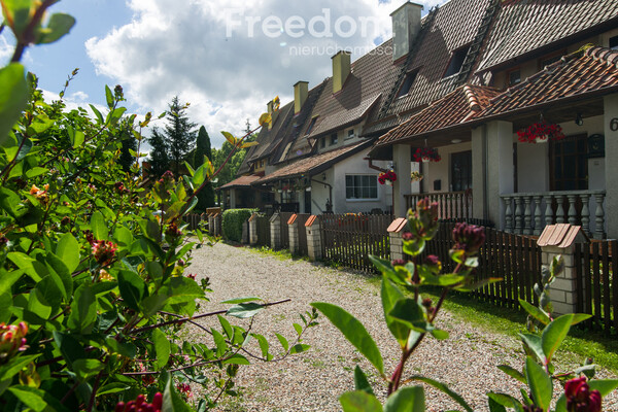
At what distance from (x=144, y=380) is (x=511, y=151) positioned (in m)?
9.04

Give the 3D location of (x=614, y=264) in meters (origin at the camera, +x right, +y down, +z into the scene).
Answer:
(3.79, 0.72, 4.63)

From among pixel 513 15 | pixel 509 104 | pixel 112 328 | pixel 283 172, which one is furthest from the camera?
pixel 283 172

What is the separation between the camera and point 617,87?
20.7 feet

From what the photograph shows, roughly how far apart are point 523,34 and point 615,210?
685cm

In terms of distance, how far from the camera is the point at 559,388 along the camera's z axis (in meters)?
3.44

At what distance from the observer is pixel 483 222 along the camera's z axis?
8742 mm

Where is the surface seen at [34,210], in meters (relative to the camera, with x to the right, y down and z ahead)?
(-0.84, 0.01, 1.14)

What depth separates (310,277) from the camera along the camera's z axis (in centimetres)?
904

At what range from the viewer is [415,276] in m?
0.52

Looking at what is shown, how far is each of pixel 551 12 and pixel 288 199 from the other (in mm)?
14872

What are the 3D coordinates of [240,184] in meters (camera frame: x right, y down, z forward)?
(-4.92, -1.52, 26.83)

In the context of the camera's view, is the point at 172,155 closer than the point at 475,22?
No

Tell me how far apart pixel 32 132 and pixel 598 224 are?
8.86m

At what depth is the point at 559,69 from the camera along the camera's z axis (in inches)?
322

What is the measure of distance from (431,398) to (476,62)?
41.3 feet

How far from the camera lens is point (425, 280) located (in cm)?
51

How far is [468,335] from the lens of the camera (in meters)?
4.91

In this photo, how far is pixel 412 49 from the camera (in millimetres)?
17656

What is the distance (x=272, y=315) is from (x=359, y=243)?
406 cm

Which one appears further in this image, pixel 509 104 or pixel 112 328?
pixel 509 104

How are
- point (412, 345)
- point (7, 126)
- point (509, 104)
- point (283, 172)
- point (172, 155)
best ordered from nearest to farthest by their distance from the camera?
point (7, 126) → point (412, 345) → point (509, 104) → point (283, 172) → point (172, 155)

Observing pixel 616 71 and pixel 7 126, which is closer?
pixel 7 126
